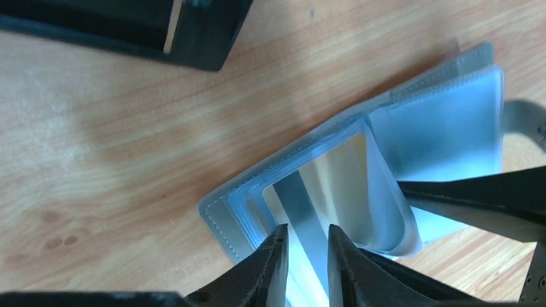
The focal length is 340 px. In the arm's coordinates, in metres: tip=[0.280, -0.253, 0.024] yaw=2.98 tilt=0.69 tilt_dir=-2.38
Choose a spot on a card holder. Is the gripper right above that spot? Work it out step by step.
Card holder: pixel (420, 135)
Spot straight below the gripper: (293, 218)
Gap right in the picture ≈ 0.063 m
Gap up in the picture ≈ 0.038 m
Picture right, in the arm's axes = (cos(yaw), sin(yaw)) = (cos(2.98), sin(2.98)) = (-0.987, 0.161)
Picture up, in the arm's axes = (-sin(yaw), cos(yaw)) = (-0.161, -0.987)
Move = gap right × picture right + gap up × picture up = 0.063 × (-0.987, 0.161) + 0.038 × (-0.161, -0.987) = (-0.068, -0.027) m
New position = tip + move = (0.280, -0.253) + (-0.068, -0.027) = (0.212, -0.280) m
Distance to move = √((-0.068)² + (-0.027)²) = 0.073 m
Lined up (within 0.02 m)? 0.073 ≥ 0.02, so no
